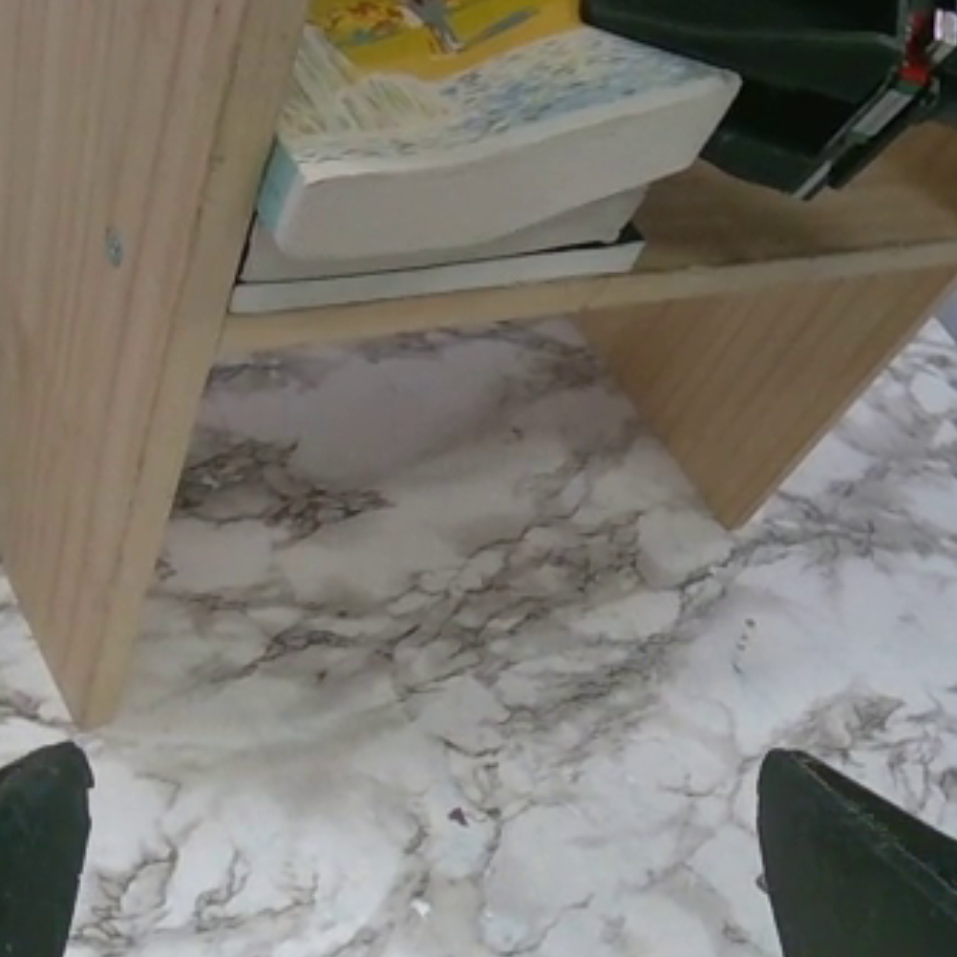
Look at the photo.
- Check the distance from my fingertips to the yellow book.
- around 19 cm
